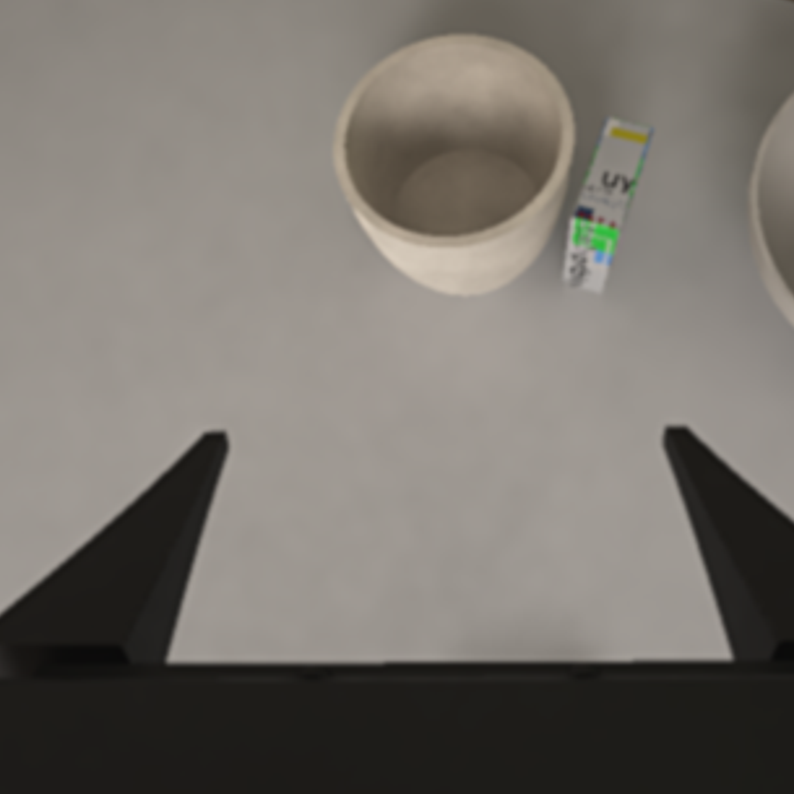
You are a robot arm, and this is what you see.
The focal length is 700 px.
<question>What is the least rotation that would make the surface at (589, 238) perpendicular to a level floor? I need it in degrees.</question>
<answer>about 1°</answer>
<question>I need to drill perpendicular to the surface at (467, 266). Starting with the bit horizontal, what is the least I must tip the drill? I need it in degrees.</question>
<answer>about 3°</answer>
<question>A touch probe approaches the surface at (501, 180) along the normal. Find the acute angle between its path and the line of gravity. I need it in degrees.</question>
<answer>about 0°</answer>
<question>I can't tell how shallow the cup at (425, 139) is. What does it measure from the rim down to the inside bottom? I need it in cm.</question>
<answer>about 7.1 centimeters</answer>
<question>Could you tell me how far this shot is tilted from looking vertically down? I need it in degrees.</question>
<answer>about 16°</answer>
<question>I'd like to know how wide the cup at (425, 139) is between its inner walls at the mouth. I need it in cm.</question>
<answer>about 9.0 centimeters</answer>
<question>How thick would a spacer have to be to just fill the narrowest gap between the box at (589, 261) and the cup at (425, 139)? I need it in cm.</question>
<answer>about 0.7 centimeters</answer>
